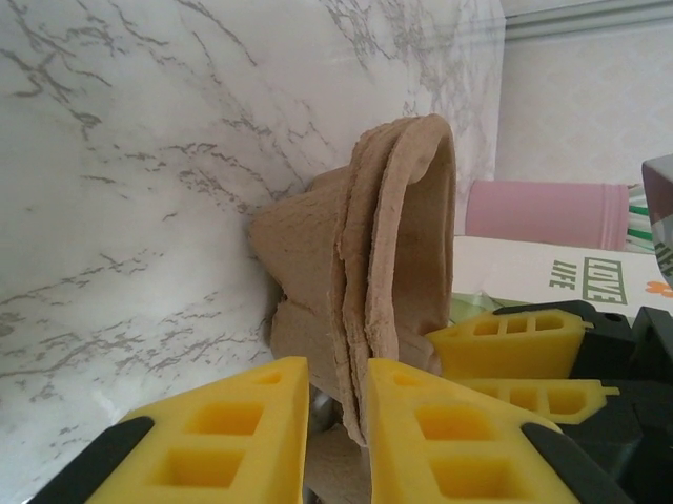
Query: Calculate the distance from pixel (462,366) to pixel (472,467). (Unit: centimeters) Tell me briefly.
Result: Straight line: 12.1 cm.
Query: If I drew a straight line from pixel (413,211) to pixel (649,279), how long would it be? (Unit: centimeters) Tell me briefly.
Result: About 21.1 cm apart.
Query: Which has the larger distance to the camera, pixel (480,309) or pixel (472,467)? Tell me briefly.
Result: pixel (480,309)
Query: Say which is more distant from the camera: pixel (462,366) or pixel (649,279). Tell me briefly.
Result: Pixel (649,279) is more distant.
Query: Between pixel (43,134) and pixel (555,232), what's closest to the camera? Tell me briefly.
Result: Pixel (43,134), it seems.
